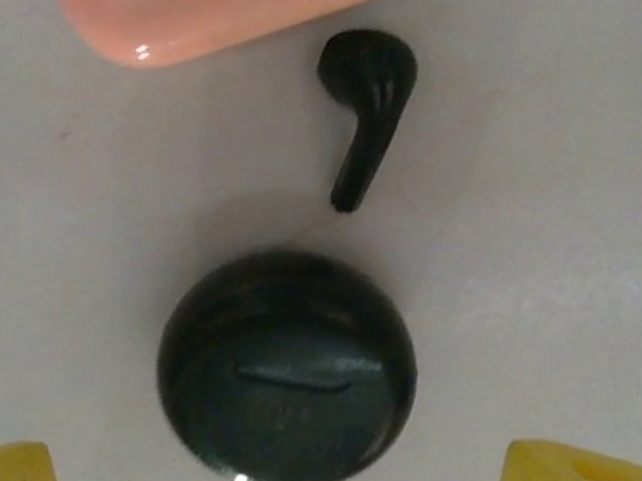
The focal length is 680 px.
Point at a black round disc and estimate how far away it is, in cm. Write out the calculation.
Position in the image: (287, 357)
Opposite edges: (159, 369), (415, 369)
Size in pixels = 415 − 159 = 256 px
True size ≈ 4.6 cm
Distance = focal length × true size ÷ size in pixels = 680 × 4.6 ÷ 256 = 12.2 cm
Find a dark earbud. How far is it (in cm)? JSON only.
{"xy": [366, 68], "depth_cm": 10.9}
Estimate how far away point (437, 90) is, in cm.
11.9
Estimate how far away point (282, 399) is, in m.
0.120
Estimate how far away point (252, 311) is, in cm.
11.7
